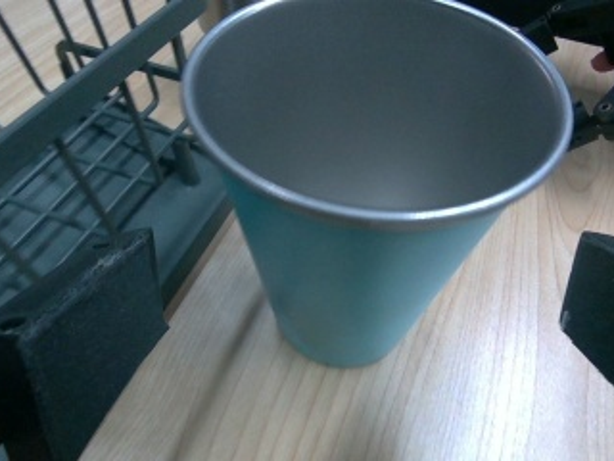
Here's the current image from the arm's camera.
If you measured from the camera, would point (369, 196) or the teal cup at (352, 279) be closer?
teal cup at (352, 279)

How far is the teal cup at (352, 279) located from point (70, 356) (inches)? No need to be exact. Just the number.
2

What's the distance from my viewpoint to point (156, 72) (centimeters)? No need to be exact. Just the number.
18

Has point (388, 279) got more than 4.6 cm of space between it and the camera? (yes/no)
Yes

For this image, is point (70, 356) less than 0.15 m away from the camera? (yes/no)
Yes

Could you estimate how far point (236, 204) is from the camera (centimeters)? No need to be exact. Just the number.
9

